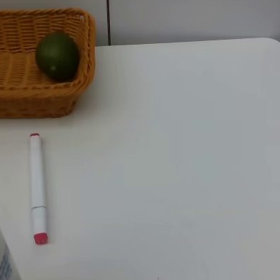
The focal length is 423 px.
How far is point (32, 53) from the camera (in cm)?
64.1
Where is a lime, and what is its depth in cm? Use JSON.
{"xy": [57, 55], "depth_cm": 54.5}
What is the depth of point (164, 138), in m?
0.52
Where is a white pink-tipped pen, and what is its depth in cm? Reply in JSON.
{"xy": [38, 188], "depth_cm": 45.0}
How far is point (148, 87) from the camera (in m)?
0.59
